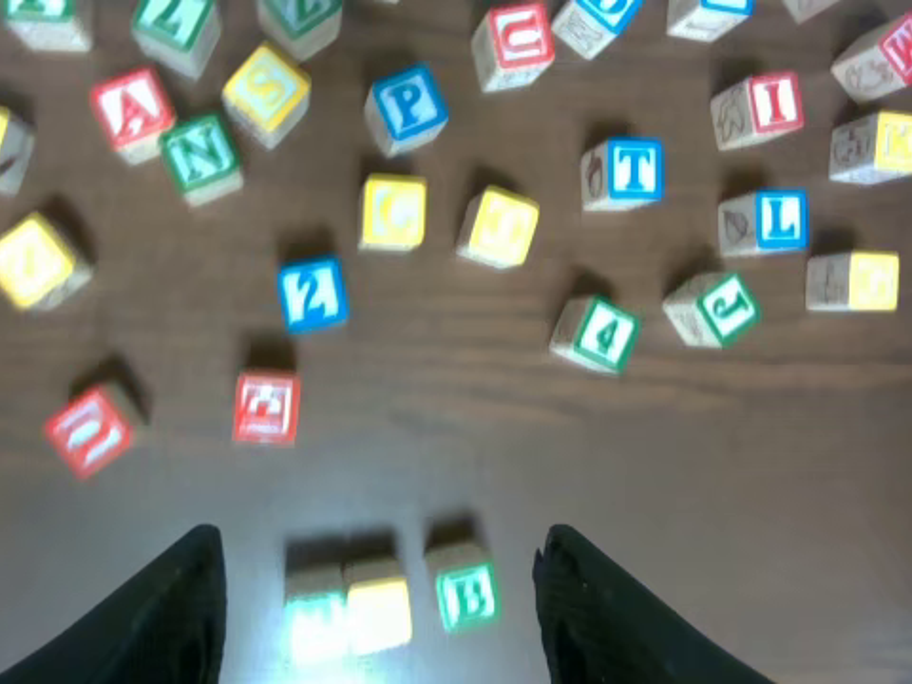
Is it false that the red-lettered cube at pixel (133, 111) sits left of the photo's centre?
no
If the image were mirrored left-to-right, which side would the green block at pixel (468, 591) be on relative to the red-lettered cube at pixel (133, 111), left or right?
left
